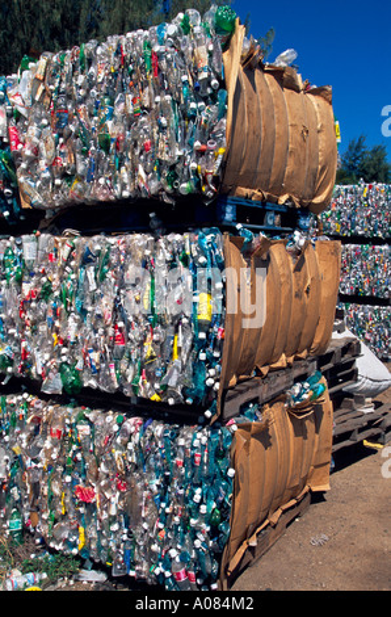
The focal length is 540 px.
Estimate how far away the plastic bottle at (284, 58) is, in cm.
363.9
